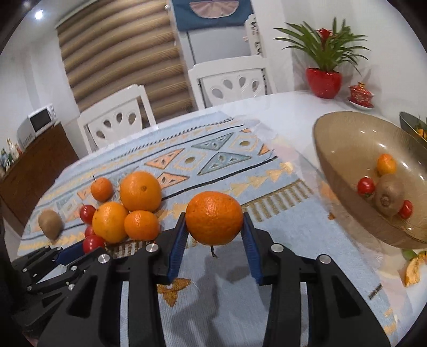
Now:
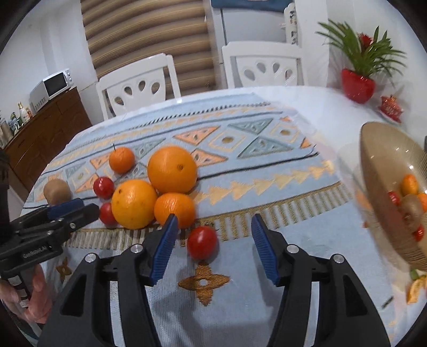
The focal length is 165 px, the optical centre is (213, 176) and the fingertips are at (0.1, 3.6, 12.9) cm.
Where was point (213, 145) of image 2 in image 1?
[178, 166]
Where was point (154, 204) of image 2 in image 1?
[123, 220]
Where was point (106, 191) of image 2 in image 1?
[89, 216]
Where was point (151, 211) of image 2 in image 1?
[122, 226]
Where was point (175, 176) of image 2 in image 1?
[140, 196]
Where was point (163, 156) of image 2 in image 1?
[130, 180]
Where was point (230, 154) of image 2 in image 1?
[191, 172]
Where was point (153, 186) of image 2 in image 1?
[125, 207]
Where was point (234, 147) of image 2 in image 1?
[195, 165]
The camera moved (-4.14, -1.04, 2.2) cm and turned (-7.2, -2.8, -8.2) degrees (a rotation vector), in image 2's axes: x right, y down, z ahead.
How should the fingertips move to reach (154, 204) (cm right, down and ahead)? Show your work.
In image 1: (123, 220)
Lens distortion: too large to triangulate
Depth ≈ 15.9 cm
Right of the camera ≈ -6.1 cm
Down from the camera ≈ 2.9 cm
From the fingertips = (right, down, depth) - fingertips = (-6.1, 2.9, 15.9) - (0.1, 3.6, 12.9) = (-6.2, -0.7, 3.0) cm
Between the fingers? no
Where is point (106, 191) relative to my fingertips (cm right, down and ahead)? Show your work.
In image 1: (89, 216)
Lens distortion: too large to triangulate
Depth ≈ 19.7 cm
Right of the camera ≈ -15.2 cm
Down from the camera ≈ 2.1 cm
From the fingertips = (right, down, depth) - fingertips = (-15.2, 2.1, 19.7) - (0.1, 3.6, 12.9) = (-15.3, -1.5, 6.8) cm
Between the fingers? no
